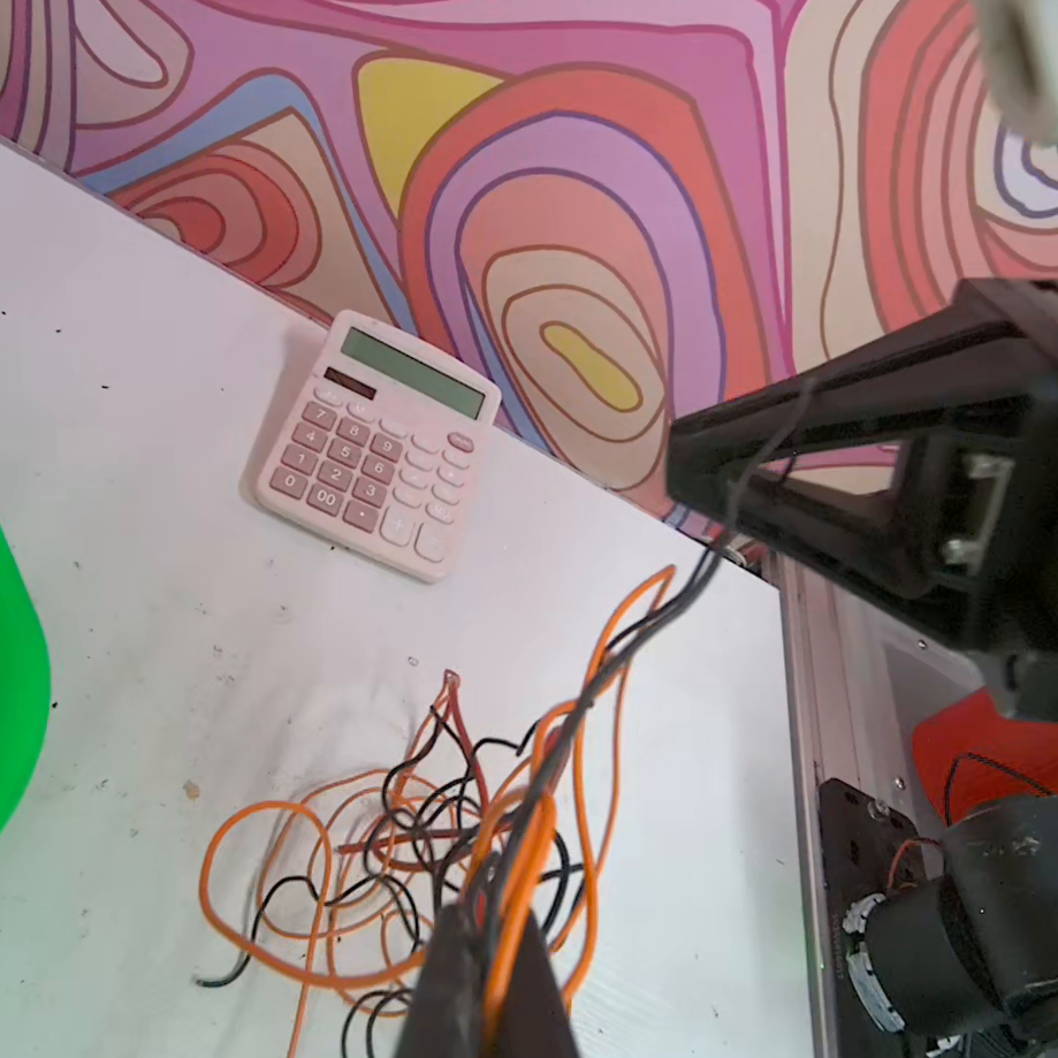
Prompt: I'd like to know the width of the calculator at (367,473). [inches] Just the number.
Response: 4.8

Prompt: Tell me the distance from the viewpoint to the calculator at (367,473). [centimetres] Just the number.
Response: 45.4

